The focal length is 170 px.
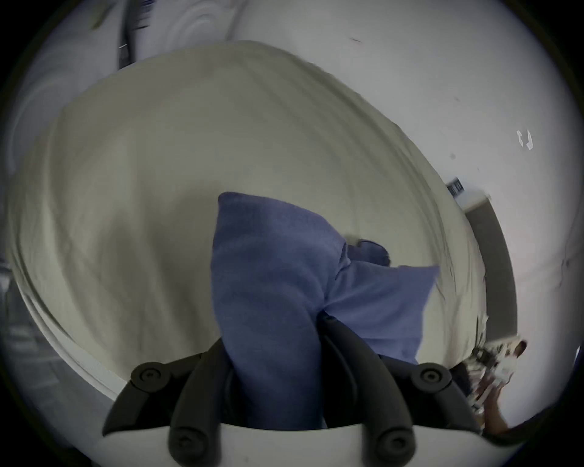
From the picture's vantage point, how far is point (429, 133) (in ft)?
2.462
